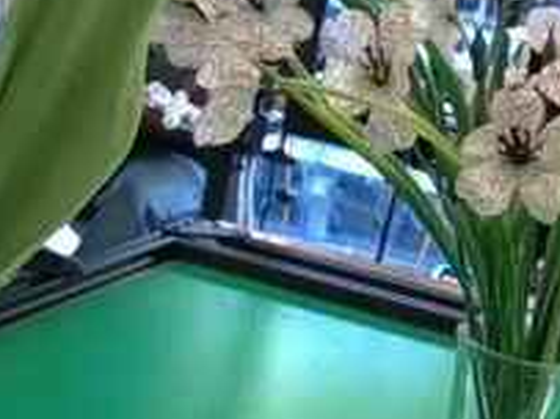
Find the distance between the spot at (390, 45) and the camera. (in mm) Around 243 mm.
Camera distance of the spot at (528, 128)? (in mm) Around 238 mm.
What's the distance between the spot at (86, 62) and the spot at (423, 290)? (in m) Around 0.716 m.
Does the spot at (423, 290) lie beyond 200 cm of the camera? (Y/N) N.
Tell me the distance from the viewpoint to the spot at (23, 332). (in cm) Around 63.4 cm.
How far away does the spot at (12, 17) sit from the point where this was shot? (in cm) Around 13.6 cm.
